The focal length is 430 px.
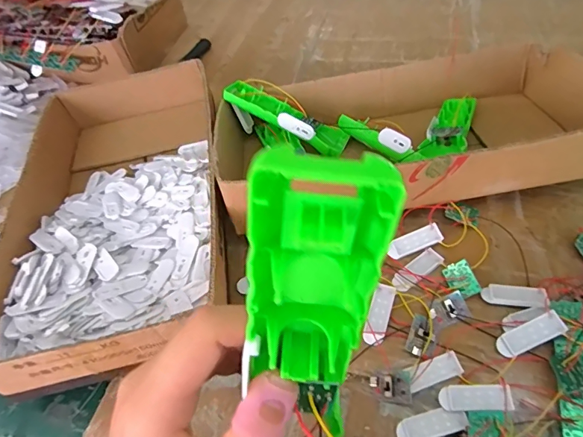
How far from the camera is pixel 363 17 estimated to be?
0.834m

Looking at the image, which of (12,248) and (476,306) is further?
(12,248)

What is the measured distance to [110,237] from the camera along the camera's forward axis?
0.501 meters

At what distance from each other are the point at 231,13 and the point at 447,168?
73.3 centimetres

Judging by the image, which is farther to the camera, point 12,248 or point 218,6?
point 218,6

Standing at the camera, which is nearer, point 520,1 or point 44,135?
point 44,135

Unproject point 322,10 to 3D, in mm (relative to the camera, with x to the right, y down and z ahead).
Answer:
(65, -431, 888)

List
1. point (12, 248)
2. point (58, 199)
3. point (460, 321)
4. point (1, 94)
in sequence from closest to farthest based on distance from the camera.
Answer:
point (460, 321) < point (12, 248) < point (58, 199) < point (1, 94)

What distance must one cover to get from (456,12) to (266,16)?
0.377m

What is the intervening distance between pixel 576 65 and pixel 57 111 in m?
0.694

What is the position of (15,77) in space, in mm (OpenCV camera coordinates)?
(-491, -253, 807)

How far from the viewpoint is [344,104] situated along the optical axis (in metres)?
0.589

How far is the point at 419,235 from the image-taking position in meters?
0.444

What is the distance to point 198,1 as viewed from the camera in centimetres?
104.1

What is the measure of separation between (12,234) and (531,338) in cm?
52.1

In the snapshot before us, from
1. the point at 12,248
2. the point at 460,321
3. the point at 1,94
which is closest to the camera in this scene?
the point at 460,321

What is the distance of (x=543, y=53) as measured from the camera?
1.775ft

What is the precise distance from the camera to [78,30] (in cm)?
74.5

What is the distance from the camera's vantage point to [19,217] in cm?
49.5

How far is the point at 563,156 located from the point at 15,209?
0.578 meters

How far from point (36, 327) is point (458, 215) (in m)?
0.429

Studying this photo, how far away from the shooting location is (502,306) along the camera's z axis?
0.388 m

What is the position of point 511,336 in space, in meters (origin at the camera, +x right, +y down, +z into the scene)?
(0.193, 0.103, 0.364)
